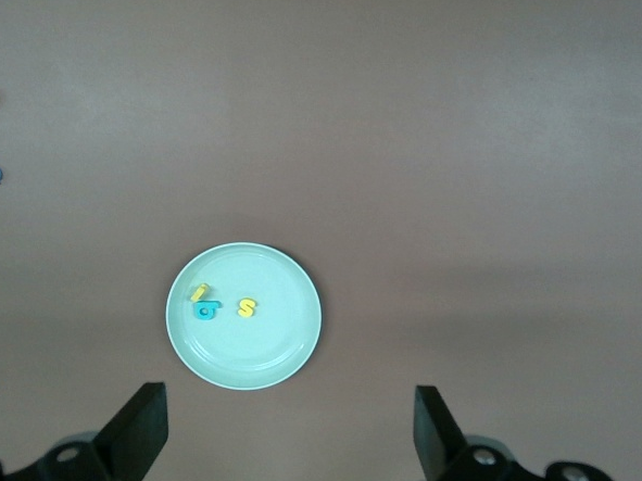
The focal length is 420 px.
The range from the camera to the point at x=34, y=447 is 59.0cm.
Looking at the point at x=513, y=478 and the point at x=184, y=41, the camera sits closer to the point at x=513, y=478.
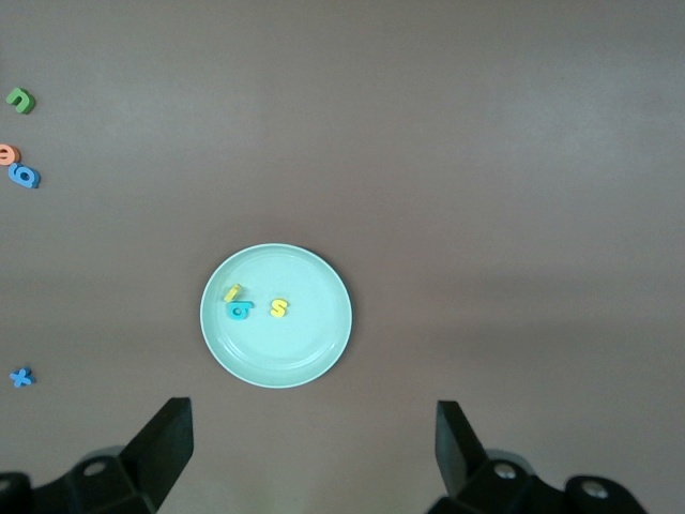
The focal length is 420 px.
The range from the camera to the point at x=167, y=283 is 56.0cm.
